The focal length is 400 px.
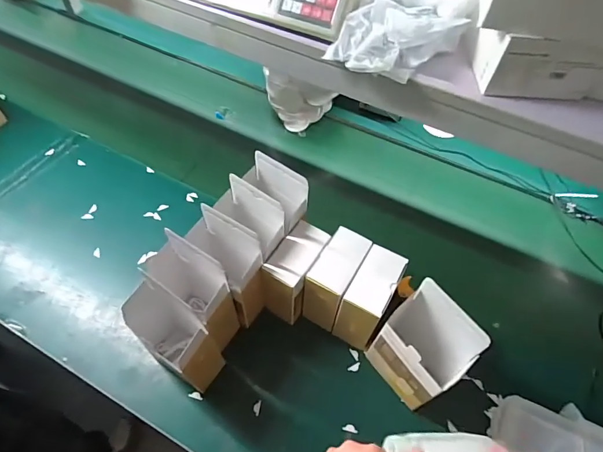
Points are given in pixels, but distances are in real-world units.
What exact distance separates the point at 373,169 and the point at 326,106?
21.8cm

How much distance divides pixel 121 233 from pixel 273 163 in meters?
0.406

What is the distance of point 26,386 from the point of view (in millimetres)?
1515

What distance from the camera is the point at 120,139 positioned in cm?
104.7

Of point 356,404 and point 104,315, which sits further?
point 104,315

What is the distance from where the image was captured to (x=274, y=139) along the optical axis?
1113mm

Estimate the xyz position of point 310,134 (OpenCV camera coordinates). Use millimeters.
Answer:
(25, -256, 1116)

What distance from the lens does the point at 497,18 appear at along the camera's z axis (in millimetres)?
402

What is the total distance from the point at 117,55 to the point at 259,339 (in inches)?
42.09

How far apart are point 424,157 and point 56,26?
52.99 inches

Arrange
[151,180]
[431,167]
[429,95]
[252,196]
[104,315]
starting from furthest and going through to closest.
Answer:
[431,167]
[151,180]
[104,315]
[252,196]
[429,95]

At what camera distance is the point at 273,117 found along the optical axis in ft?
3.655

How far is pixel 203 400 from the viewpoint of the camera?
0.679 meters

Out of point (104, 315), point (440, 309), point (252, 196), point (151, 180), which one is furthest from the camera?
point (151, 180)

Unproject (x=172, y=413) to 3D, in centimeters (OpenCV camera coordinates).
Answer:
(-21.9, 31.8, 67.4)

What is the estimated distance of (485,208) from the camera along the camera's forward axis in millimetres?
1024

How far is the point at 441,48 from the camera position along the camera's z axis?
47.9 centimetres

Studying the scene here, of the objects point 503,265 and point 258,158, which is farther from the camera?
point 503,265

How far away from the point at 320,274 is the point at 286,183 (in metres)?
0.164

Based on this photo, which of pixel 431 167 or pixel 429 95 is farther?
pixel 431 167

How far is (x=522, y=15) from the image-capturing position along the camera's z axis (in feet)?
1.299

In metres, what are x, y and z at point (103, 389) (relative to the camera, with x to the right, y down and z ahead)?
(-0.347, 0.288, 0.698)

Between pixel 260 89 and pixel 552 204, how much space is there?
2.665ft
